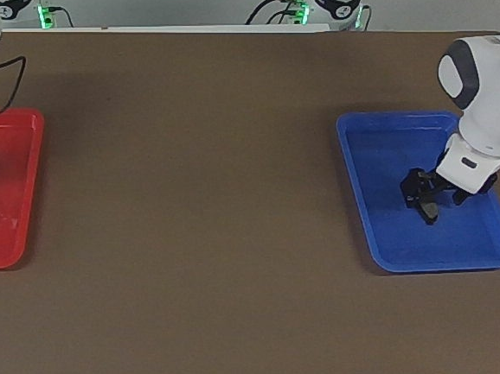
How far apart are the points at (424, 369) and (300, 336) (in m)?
0.191
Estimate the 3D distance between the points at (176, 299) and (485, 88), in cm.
56.6
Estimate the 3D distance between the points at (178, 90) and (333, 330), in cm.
55.8
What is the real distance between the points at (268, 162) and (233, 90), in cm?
19.0
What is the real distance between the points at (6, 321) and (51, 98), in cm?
46.1
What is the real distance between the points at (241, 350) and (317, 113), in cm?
50.9
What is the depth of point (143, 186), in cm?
100.2
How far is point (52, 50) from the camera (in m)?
1.202
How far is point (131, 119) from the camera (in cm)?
109.6
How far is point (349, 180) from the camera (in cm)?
100.6
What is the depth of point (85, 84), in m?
1.144
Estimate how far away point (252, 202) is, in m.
0.989
